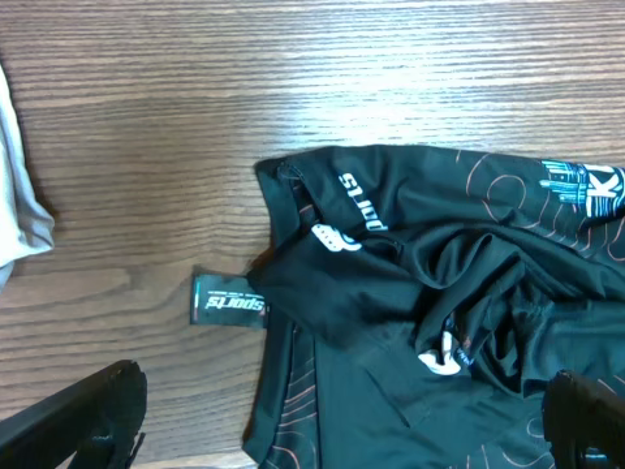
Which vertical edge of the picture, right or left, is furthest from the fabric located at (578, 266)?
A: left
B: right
A
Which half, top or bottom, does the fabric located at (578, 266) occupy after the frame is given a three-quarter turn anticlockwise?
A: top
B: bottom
B
